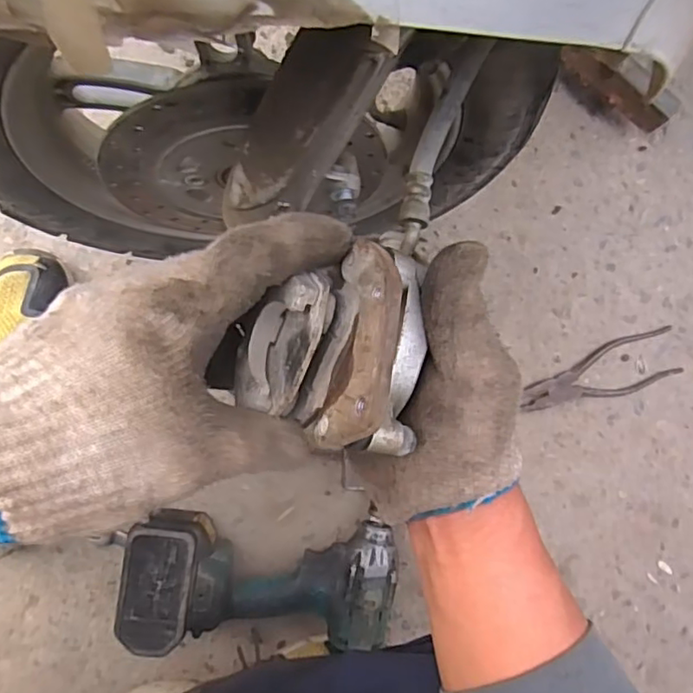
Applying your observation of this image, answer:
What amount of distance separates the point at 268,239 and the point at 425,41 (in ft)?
0.32

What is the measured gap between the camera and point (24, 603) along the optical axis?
0.60m

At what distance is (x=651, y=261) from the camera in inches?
25.36

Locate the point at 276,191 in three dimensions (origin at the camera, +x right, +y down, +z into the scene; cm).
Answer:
(-3.5, -7.8, 29.8)

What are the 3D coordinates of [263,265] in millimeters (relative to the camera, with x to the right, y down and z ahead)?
(-31, -31, 223)

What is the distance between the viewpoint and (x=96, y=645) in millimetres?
610

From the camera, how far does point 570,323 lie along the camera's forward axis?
2.076 ft

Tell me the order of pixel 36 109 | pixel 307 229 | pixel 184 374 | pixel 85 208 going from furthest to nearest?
pixel 85 208
pixel 36 109
pixel 307 229
pixel 184 374

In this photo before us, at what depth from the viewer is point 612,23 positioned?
19.4 cm

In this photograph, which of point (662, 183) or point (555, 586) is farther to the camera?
point (662, 183)

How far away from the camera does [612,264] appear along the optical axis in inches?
25.05

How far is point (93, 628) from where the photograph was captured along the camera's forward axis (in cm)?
60.8

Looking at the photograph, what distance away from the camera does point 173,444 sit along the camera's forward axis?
7.95 inches

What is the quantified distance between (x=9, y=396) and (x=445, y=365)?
0.16m

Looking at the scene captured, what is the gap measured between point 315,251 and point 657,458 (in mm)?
561

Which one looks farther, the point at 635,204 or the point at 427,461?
the point at 635,204

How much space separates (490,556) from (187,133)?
0.885 feet

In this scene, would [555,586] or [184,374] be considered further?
[555,586]

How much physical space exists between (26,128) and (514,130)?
0.974ft

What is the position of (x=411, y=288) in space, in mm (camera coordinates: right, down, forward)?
(28, -25, 253)

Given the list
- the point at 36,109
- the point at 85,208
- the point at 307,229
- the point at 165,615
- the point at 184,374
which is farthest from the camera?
the point at 165,615

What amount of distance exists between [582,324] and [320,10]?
0.54 meters

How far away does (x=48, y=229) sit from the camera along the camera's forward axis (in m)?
0.44
